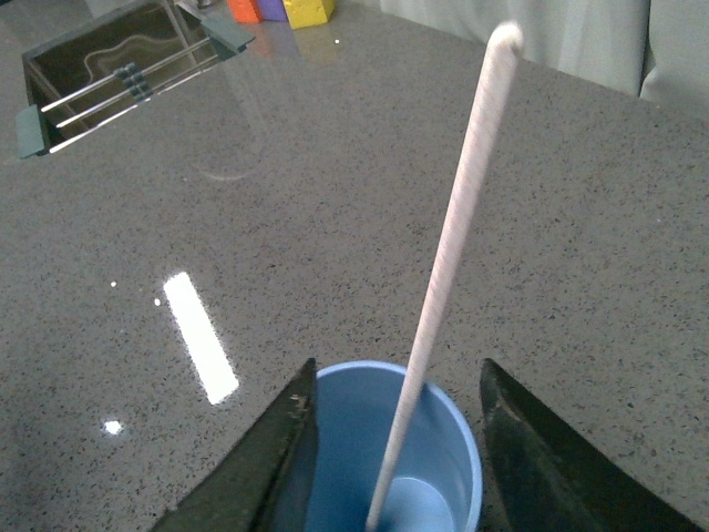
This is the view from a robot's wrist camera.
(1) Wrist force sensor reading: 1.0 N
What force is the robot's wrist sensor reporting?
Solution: The wrist sensor is reporting a force of 1.0 N.
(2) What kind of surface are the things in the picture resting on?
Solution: A shiny, speckled grey countertop
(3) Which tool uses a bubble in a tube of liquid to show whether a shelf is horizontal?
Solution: A spirit level uses a bubble in liquid to show whether a shelf is horizontal.
(4) Which is the more distant of the point at (x=525, y=113) and the point at (x=612, y=361)?
Solution: point at (x=525, y=113)
(5) Checking: how far is the point at (x=119, y=232) from the chopstick near (x=443, y=278)? (Unit: cm)
Solution: 44.1
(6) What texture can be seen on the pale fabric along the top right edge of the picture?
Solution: Soft vertical folds
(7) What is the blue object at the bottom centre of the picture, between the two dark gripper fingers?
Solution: It is a blue cup.
(8) I need to know if the cup near (x=460, y=444) is closer than 7 centimetres to the camera.
Solution: No.
